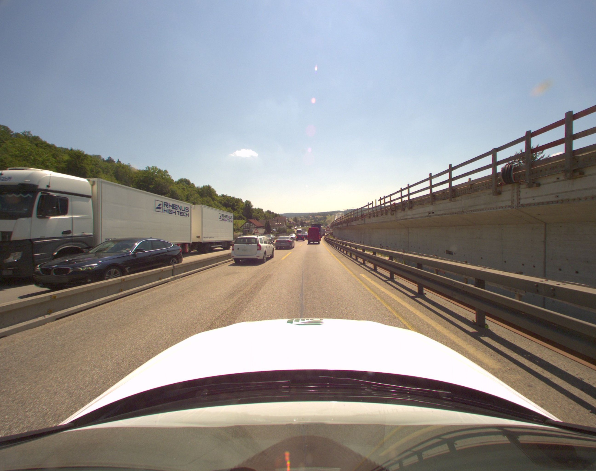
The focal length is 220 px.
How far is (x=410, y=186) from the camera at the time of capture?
14741 millimetres

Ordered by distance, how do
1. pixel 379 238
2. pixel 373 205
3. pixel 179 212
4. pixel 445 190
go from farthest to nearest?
pixel 379 238, pixel 373 205, pixel 179 212, pixel 445 190

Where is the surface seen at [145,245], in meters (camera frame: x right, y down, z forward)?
(-6.70, 0.46, 9.52)

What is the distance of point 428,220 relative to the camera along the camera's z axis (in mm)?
13423

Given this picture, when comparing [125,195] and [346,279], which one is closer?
[346,279]

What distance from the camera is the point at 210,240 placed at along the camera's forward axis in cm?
1980

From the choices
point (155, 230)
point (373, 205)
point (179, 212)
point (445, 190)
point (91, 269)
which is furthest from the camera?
point (373, 205)

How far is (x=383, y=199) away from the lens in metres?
19.5

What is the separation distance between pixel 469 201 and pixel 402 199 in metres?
6.42

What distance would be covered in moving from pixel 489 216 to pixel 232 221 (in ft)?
73.3

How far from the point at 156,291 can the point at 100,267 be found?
2.47 meters

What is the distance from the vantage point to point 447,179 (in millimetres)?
10743

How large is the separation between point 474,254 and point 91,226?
1725 centimetres

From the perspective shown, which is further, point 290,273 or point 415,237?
point 415,237

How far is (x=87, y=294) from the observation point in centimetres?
481

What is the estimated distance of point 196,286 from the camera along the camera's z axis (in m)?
6.72

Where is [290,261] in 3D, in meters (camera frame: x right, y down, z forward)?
(-0.65, 1.55, 12.97)

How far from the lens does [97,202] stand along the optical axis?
9.46 m

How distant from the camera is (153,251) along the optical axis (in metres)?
8.56

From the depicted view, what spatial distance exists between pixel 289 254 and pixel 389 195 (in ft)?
31.4

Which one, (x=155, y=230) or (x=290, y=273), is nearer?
(x=290, y=273)

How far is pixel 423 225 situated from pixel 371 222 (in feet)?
31.3

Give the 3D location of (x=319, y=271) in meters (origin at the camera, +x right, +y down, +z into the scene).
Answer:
(0.73, 1.51, 9.19)
